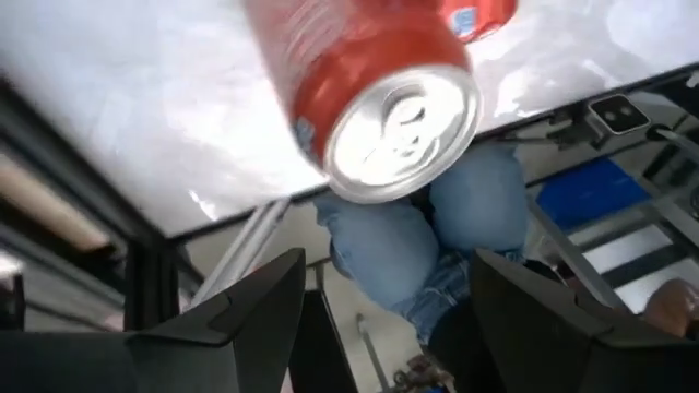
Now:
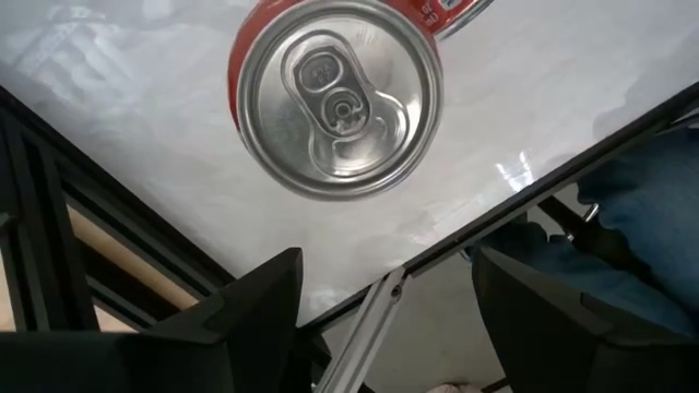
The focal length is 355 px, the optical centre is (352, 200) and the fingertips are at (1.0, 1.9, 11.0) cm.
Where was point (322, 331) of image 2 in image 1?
[188, 242]
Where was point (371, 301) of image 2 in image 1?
[256, 224]
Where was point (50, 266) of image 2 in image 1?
out of view
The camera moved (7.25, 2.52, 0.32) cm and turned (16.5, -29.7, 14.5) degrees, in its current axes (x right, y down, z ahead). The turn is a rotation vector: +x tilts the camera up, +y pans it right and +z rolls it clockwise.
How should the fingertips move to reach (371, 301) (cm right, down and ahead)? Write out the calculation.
Same point in image 1: (256, 224)
Lens distortion: small
Corrected for the turn = (256, 224) rotated by (-16.5, 29.7, -14.5) degrees = (468, 334)
Disparity in x = 468 − 371 = 97 px
Pixels from centre = 468 − 352 = 116 px
Depth = (focal length × move right − pixels from centre × move ahead) ÷ disparity = (355 × 7.25 − 116 × 0.32) ÷ 97 = (2573.75 − 37.12) ÷ 97 = 2536.63 ÷ 97 = 26.2 cm
Right of the camera = (x − centre x) × depth ÷ focal length = (371 − 352) × 26.2 ÷ 355 = 1.4 cm
Down from the camera = (y − centre y) × depth ÷ focal length = (301 − 200) × 26.2 ÷ 355 = 7.5 cm
From the fingertips = (right, down, depth) − fingertips = (1.4, 7.5, 26.2) − (1.0, 1.9, 11.0) = (0.4, 5.6, 15.2) cm
Between the fingers? no
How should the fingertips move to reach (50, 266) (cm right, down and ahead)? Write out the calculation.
Same point in image 1: out of view, so can't triangulate
Depth ≈ 16.0 cm
Right of the camera ≈ -13.8 cm
Down from the camera ≈ 3.1 cm
From the fingertips = (right, down, depth) − fingertips = (-13.8, 3.1, 16.0) − (1.0, 1.9, 11.0) = (-14.8, 1.2, 5.0) cm
Between the fingers? no
